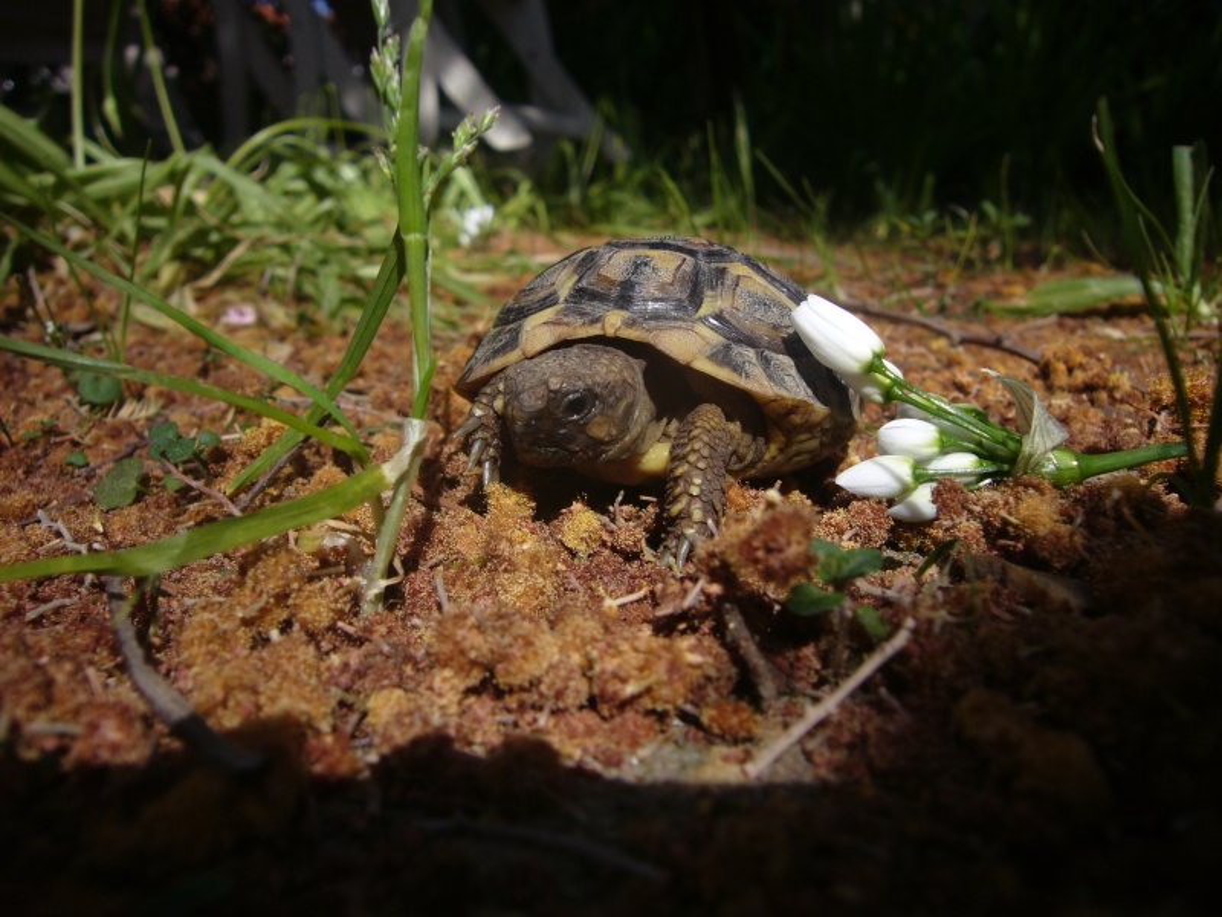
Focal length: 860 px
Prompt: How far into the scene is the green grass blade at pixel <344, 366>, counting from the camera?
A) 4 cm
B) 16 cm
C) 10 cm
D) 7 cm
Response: C)

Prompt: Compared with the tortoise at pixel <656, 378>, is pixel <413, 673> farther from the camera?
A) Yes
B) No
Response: B)

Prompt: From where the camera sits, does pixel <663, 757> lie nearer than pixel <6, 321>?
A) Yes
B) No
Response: A)

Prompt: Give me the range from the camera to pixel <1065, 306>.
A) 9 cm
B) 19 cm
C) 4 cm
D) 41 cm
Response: B)

